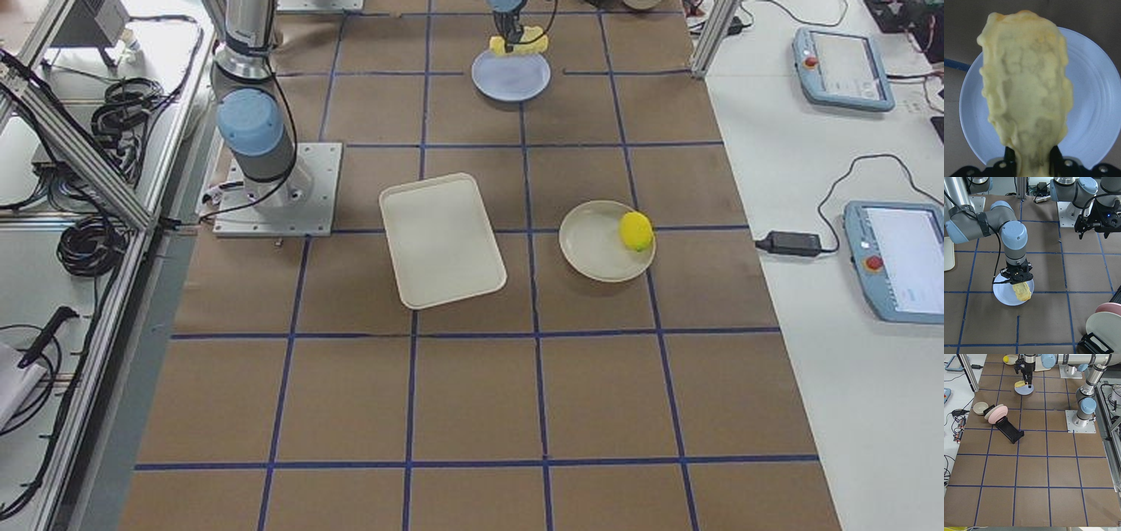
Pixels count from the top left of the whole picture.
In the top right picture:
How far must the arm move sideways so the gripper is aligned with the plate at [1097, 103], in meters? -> Something like 0.095 meters right.
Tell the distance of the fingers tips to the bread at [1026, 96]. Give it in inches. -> About 2.5 inches from the bread at [1026, 96].
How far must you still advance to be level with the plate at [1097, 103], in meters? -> 0.081 meters or so.
